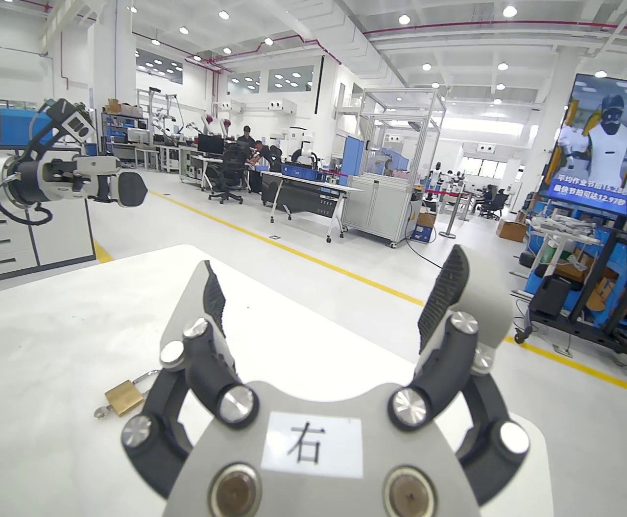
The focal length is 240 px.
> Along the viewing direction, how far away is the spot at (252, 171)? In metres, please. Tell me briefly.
Roughly 5.62 metres.
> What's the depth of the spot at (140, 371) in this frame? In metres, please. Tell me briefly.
Somewhere near 0.34 metres.
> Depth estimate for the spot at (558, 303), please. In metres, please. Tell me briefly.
Roughly 1.63 metres from the viewpoint.
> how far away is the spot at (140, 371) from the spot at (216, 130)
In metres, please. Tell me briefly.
Looks like 7.42 metres.
